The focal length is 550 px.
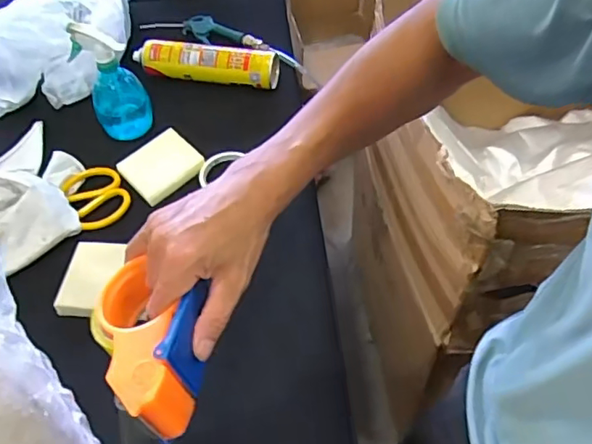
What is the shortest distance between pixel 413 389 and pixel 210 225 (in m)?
0.839

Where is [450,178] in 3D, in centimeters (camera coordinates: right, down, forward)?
(20.2, -5.8, 71.8)

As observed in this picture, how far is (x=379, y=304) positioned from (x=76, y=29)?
32.80 inches

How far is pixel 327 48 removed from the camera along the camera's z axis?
1.918m

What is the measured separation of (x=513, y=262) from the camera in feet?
2.379

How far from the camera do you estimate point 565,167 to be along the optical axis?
1052 millimetres

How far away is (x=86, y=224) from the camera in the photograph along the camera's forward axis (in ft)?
2.628

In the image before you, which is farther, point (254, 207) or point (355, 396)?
point (355, 396)

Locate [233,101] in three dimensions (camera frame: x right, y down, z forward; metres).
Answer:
(-0.120, -0.230, 1.031)

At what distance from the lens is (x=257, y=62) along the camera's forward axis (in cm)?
93.3

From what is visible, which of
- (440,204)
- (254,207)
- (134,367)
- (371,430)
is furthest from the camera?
(371,430)

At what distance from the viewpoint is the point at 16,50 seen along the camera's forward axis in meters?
0.881

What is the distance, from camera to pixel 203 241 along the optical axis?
0.412 metres

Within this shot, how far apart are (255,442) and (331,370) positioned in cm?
11.5

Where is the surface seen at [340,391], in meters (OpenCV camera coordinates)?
(0.051, 0.193, 0.648)

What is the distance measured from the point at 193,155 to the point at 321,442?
0.454 meters

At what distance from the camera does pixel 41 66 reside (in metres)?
0.917

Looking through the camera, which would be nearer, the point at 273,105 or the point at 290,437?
the point at 290,437

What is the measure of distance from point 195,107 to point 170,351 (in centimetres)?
70.9

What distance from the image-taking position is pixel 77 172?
0.833 metres

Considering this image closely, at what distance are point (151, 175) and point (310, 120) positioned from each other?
42.9 centimetres

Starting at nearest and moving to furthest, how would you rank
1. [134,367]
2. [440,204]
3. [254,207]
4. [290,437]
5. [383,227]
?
[134,367]
[254,207]
[290,437]
[440,204]
[383,227]

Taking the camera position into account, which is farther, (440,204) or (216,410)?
(440,204)
